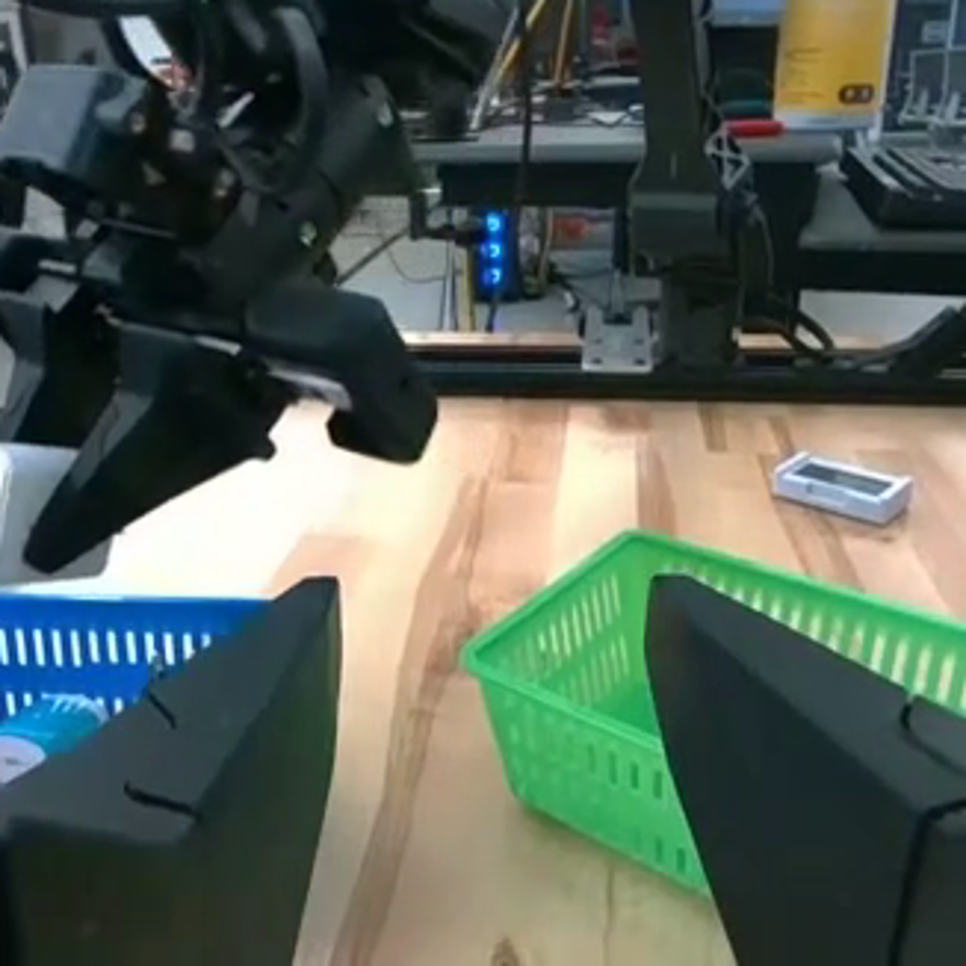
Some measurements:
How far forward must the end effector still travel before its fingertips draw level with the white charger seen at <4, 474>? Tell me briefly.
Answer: Roughly 0.156 metres.
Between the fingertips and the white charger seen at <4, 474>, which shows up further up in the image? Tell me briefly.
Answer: The white charger seen at <4, 474> is further up in the image.
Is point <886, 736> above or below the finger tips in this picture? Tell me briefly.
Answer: Point <886, 736> appears below the finger tips in the picture.
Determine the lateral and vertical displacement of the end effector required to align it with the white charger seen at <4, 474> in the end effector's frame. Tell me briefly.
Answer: It's 0.128 metres to the left and 0.046 metres down.
